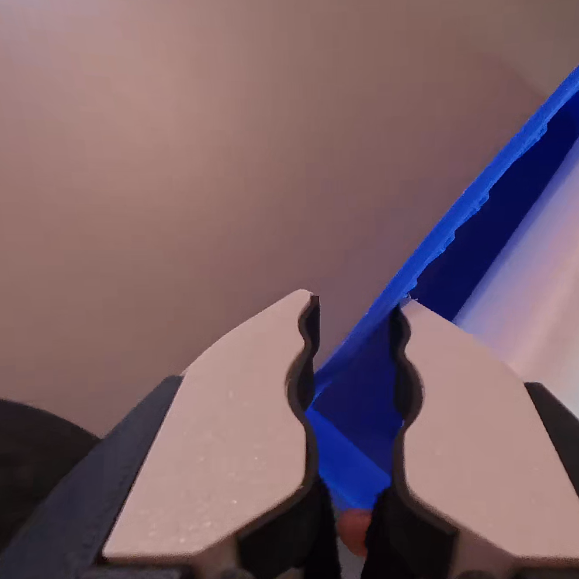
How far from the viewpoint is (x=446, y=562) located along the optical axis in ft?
0.21

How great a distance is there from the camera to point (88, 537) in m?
0.07

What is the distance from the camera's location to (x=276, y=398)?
0.09 metres

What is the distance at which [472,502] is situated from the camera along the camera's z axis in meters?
0.07

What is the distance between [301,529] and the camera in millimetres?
72

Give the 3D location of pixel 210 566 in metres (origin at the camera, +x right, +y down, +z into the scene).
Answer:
(-0.010, 0.038, 0.062)

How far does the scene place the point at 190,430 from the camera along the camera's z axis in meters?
0.08

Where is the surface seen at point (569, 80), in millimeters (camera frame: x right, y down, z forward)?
(98, -72, 159)

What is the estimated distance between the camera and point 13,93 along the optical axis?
0.21 m

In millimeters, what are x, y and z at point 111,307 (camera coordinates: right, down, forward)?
(-68, 9, 197)

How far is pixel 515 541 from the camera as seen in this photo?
5.9 cm

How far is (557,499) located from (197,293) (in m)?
0.17

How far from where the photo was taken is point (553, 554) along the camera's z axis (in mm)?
57
